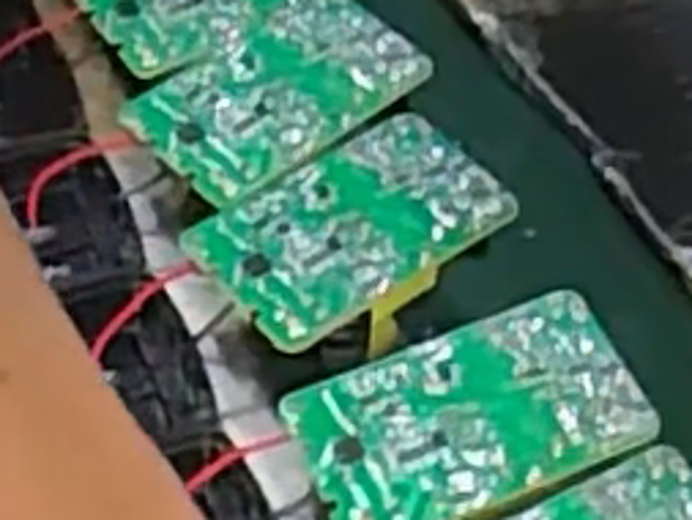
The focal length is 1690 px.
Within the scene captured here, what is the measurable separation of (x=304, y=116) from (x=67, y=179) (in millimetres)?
53

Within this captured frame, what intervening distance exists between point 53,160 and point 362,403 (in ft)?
0.318

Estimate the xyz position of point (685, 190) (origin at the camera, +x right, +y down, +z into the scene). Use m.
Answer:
(0.090, -0.018, 0.445)

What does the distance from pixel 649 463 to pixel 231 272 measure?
3.53 inches

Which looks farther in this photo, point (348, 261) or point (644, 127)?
point (644, 127)

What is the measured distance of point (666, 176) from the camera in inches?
17.68

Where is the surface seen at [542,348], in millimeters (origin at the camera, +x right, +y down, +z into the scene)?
(38, 17, 324)

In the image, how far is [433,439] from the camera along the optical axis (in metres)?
0.314

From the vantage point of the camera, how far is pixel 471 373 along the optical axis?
1.056 ft

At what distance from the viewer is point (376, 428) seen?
0.316m

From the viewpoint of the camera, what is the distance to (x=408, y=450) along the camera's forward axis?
0.313 m

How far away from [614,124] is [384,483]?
18.4 cm

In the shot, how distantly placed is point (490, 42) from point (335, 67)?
0.121 meters

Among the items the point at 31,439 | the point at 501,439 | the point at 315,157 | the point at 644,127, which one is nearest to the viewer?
the point at 31,439

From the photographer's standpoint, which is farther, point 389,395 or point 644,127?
point 644,127

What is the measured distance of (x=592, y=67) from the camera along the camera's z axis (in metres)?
0.474

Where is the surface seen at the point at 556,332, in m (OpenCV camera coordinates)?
(0.041, 0.014, 0.326)

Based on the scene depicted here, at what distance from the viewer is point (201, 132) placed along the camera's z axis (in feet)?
1.188

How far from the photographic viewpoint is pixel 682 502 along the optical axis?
1.001 ft

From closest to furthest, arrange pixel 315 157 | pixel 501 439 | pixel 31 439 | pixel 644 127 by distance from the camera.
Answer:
pixel 31 439
pixel 501 439
pixel 315 157
pixel 644 127

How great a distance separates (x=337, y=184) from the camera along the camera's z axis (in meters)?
0.353

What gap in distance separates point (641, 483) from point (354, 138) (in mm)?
100
